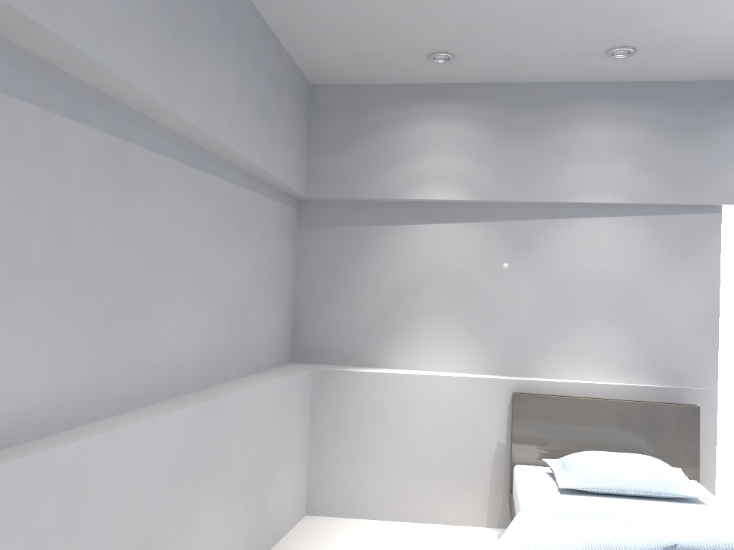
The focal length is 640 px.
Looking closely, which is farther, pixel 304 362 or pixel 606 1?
pixel 304 362

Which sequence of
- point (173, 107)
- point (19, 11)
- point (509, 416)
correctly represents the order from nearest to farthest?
1. point (19, 11)
2. point (173, 107)
3. point (509, 416)

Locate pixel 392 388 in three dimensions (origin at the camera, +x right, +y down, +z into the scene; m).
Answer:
(0.16, 0.70, 3.91)

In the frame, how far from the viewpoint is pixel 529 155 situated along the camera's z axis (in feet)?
13.0

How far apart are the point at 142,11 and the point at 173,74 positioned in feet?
0.86

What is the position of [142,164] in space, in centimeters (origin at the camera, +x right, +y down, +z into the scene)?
(-83, -41, 236)

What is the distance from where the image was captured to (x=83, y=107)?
6.60ft

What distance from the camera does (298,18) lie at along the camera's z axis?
322cm

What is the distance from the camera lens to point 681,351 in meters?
3.82

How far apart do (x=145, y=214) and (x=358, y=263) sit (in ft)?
6.51

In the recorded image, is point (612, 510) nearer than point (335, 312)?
Yes

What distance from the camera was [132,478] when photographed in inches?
84.2

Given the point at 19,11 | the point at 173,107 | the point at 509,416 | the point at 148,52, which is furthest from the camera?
the point at 509,416

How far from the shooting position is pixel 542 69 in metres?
3.77

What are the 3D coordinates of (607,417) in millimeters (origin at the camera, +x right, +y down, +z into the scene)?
(1388, 821, 3669)

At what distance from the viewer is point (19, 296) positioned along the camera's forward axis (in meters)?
1.77

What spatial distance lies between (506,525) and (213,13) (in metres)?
3.21

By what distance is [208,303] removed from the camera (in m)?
2.97

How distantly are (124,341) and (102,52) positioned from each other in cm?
99

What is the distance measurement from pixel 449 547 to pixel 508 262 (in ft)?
5.66

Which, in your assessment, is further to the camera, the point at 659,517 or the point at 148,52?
the point at 659,517

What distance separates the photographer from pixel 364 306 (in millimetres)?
4190

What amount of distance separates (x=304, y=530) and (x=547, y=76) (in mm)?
3060
